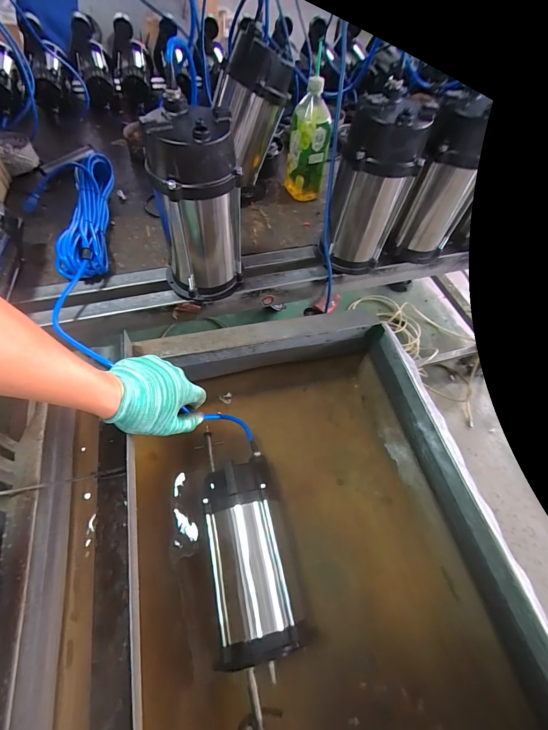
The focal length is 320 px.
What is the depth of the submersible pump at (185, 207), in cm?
49.5
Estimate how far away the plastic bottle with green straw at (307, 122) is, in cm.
69.0
